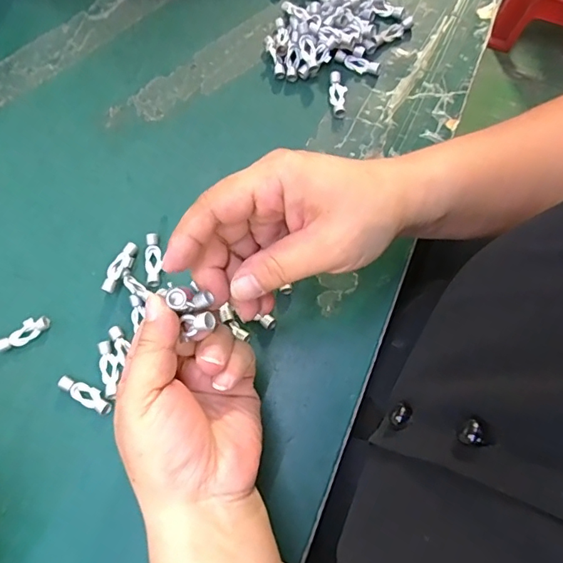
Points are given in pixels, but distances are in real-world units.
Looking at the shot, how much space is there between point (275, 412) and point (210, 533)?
0.314ft

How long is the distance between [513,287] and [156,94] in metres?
0.303

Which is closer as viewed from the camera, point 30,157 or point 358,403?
point 358,403

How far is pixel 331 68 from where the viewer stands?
366mm

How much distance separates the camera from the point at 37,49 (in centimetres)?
38.8

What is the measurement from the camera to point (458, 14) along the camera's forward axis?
1.247 ft

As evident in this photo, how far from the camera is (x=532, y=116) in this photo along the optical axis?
0.284 meters

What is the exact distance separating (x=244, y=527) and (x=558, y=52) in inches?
54.03

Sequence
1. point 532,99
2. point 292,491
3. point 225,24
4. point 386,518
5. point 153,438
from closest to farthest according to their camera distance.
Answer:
point 386,518 < point 153,438 < point 292,491 < point 225,24 < point 532,99

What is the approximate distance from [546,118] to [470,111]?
3.419ft

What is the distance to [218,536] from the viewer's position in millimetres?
217

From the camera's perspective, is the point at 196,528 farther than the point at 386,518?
Yes

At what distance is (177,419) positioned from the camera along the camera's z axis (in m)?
0.217

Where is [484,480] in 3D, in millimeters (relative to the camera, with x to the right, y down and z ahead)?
(67, 65, 159)

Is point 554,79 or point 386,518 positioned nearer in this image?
point 386,518

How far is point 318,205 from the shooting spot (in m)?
0.222

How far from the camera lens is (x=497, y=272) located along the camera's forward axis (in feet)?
0.696

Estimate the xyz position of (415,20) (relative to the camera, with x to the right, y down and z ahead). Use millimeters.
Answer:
(109, -213, 378)

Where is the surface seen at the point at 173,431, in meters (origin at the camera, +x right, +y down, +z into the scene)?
(-0.049, 0.067, 0.213)

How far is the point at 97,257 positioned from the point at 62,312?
4.5cm

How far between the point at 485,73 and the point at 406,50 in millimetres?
1024

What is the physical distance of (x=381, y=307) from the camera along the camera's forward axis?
31.9 centimetres

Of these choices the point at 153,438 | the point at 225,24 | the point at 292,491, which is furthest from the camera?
the point at 225,24
